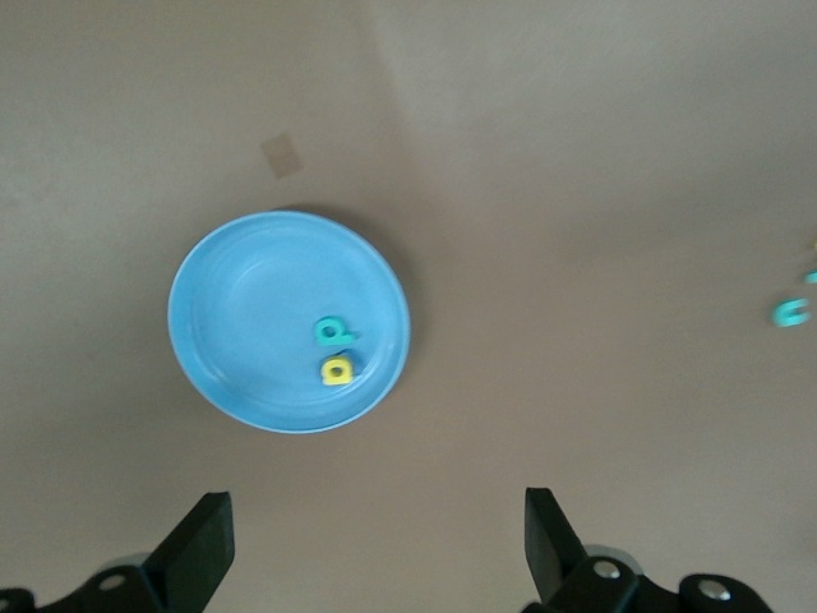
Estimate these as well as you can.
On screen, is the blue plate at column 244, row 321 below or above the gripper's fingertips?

above

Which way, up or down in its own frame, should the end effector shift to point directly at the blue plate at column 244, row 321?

up

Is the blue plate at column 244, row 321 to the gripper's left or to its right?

left

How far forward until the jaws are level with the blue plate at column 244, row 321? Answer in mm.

262

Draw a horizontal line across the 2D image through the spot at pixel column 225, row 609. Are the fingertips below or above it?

above

